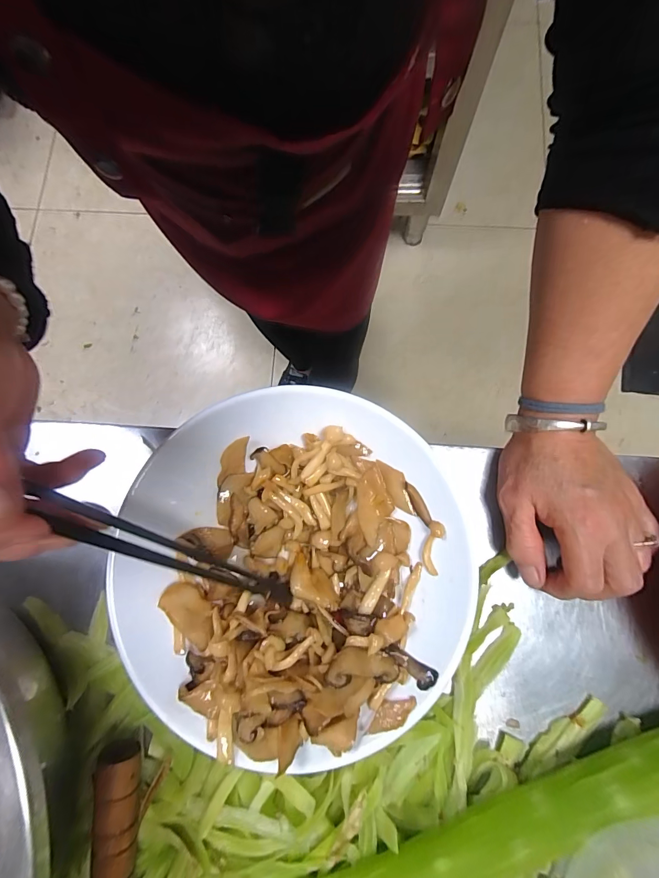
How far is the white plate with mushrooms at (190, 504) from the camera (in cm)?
24.0
